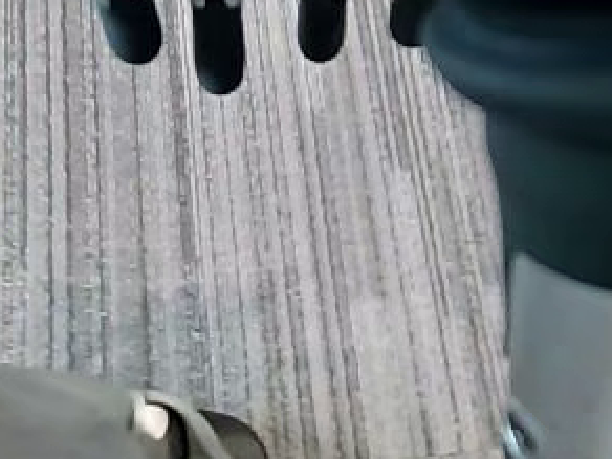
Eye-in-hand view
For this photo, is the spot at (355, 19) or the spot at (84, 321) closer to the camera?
The spot at (84, 321)
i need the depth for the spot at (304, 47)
8 inches
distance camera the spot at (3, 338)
15 inches
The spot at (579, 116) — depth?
2 inches
